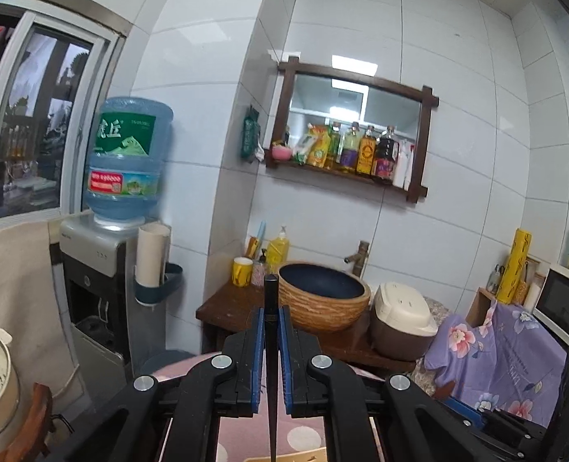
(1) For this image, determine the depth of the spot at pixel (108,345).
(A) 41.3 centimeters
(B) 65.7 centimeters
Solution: B
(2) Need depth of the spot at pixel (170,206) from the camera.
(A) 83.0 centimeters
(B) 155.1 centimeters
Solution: A
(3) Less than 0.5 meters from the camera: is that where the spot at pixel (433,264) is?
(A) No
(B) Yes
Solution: A
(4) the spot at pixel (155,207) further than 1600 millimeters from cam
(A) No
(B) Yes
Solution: A
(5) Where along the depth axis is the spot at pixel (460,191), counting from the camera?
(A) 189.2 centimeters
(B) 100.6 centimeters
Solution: B
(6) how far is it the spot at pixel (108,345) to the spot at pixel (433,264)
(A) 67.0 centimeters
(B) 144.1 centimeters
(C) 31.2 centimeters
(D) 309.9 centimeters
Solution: B
